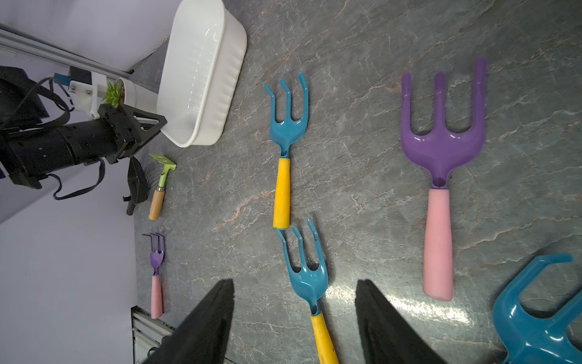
the pink handle at x=438, y=246 ahead of fingertips along the approach axis (cm) = 9.0
the pink handle at x=438, y=246 left-right offset from the gripper axis (cm; positive means right) = +14.3
